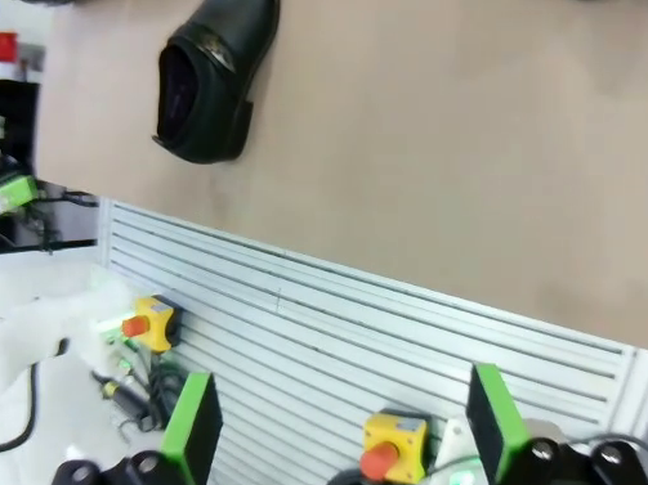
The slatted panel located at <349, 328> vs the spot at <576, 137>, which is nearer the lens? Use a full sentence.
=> In this photo, of the slatted panel located at <349, 328> and the spot at <576, 137>, the one closer to the camera is the spot at <576, 137>.
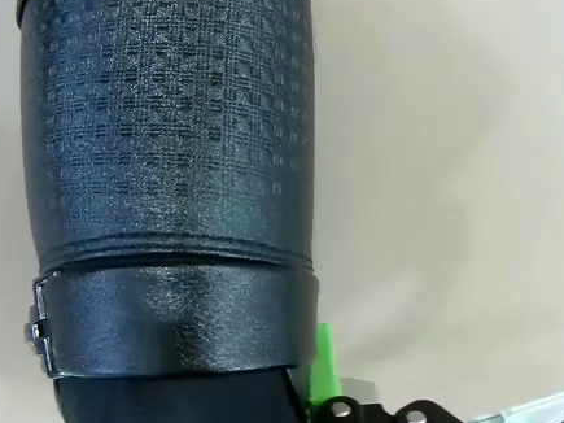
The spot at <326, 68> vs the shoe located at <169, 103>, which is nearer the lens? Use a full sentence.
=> In this photo, of the spot at <326, 68> and the shoe located at <169, 103>, the one closer to the camera is the shoe located at <169, 103>.
